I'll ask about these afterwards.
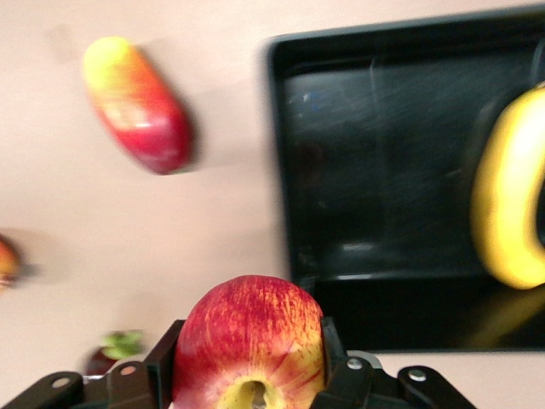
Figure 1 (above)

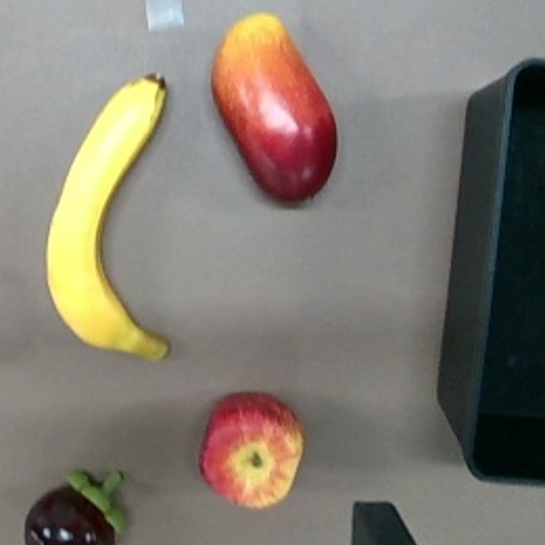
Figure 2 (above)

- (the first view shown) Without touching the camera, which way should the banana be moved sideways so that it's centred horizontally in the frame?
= left
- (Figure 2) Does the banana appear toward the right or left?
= left
